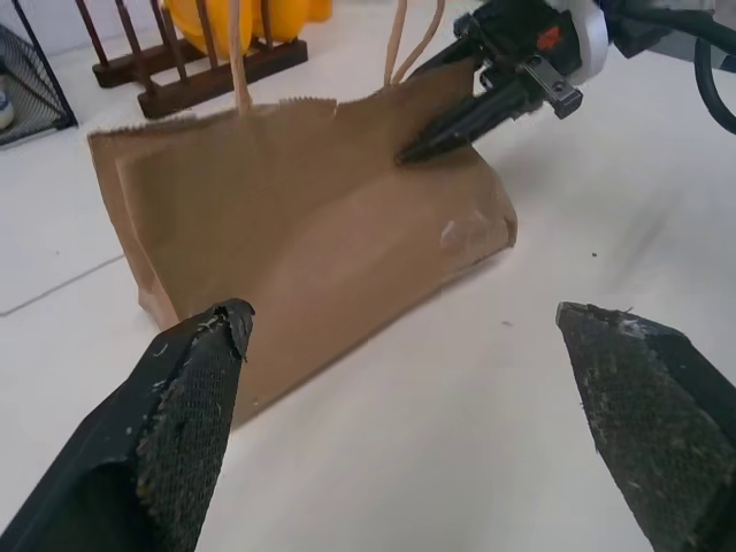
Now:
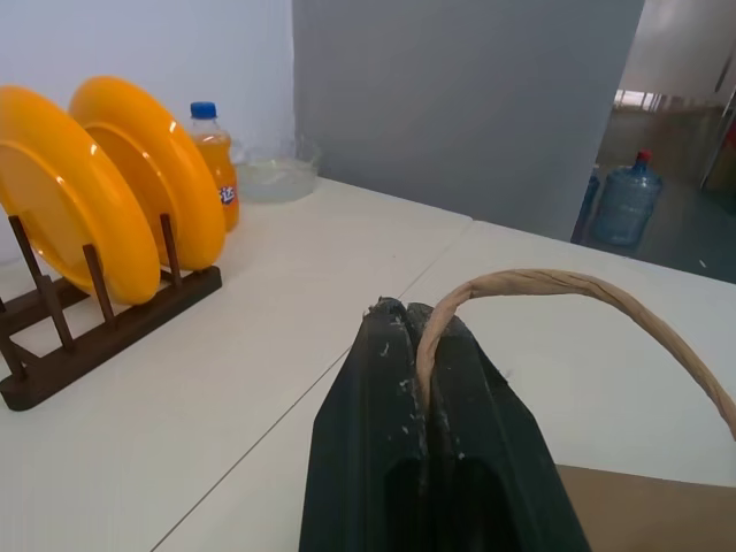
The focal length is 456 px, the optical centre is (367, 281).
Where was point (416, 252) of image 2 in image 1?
hidden
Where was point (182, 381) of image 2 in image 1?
hidden
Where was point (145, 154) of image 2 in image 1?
out of view
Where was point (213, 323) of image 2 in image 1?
[296, 85]
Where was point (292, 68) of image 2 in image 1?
out of view
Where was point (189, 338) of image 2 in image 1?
[275, 92]
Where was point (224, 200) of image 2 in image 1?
out of view
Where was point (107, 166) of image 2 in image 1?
out of view
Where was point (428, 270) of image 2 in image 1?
hidden
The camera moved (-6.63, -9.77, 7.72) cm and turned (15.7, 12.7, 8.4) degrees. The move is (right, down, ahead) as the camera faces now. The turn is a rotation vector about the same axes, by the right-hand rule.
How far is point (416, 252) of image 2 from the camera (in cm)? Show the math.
In image 1: hidden, so can't triangulate
Depth ~ 57.4 cm
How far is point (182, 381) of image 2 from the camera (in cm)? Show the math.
In image 1: hidden, so can't triangulate
Depth ~ 36.7 cm
